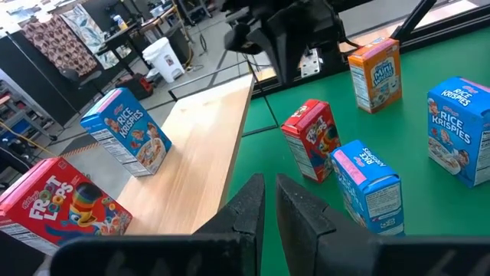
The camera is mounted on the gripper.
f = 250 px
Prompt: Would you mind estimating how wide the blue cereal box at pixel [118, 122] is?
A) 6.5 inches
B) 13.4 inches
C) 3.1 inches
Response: C)

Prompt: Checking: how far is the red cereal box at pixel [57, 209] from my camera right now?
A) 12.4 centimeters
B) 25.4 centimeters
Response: B)

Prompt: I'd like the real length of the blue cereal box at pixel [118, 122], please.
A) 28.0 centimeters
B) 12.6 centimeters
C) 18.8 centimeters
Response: B)

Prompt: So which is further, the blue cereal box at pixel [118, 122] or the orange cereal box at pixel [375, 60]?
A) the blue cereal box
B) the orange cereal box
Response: B)

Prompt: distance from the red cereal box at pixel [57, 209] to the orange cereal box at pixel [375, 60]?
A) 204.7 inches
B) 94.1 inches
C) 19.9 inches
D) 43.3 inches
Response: C)

